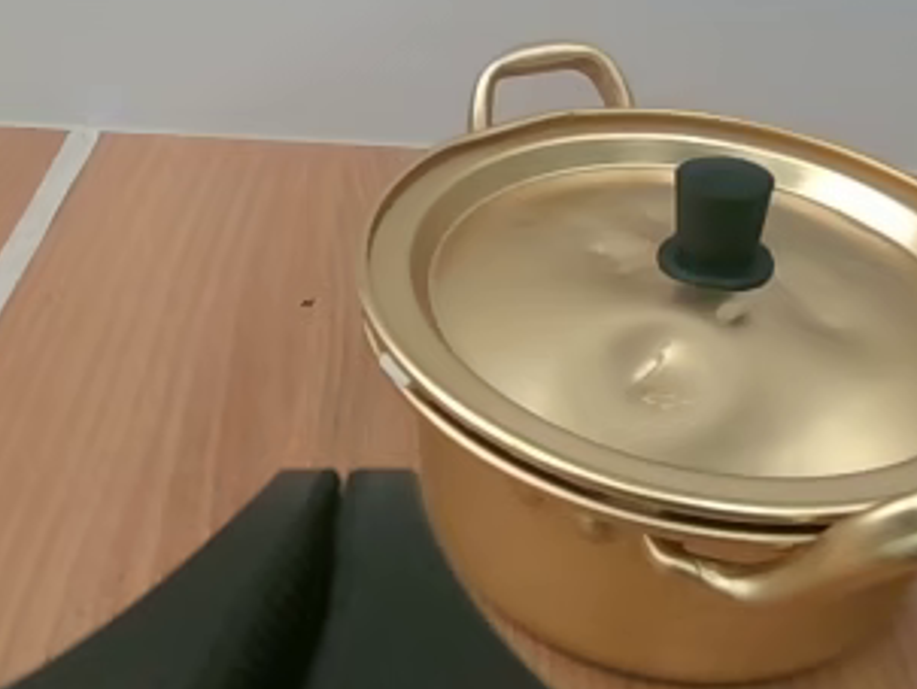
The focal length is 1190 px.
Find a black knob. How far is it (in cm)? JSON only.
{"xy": [727, 192], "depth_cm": 27.1}
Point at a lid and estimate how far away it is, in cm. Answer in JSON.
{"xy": [578, 289], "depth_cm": 28.0}
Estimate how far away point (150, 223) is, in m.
0.436
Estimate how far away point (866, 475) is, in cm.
23.1
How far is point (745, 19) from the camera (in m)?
0.470
